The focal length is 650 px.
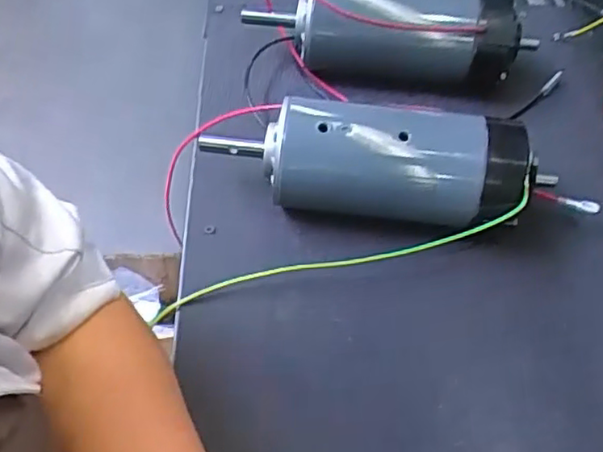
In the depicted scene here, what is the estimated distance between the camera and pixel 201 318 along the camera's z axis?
39.8 cm

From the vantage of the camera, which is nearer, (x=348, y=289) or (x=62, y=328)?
(x=62, y=328)

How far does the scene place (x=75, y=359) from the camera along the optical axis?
0.28m

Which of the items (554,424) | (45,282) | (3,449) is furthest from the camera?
(554,424)

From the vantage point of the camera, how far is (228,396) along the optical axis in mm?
366

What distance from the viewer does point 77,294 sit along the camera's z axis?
0.964ft

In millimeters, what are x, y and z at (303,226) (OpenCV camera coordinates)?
(1, 1, 439)

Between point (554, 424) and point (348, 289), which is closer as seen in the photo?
point (554, 424)

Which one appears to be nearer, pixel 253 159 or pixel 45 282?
pixel 45 282

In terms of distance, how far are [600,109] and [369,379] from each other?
304mm

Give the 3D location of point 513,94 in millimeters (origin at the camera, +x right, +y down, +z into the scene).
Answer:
(169, -105, 521)

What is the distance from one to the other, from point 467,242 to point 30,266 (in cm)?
29.0

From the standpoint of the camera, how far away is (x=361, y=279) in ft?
1.38

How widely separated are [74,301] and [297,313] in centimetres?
15.0

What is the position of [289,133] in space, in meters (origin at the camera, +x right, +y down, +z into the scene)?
(-0.008, -0.058, 0.404)

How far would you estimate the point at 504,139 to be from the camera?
0.40m

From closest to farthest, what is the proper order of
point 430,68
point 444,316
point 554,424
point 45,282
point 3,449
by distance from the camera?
point 3,449, point 45,282, point 554,424, point 444,316, point 430,68

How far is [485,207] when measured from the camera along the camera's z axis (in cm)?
40.6

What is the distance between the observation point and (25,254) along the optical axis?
25.4 cm

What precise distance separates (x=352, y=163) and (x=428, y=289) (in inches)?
3.70

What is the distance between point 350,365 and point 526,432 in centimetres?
10.3

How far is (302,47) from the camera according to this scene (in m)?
0.51

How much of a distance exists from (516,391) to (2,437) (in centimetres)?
28.5
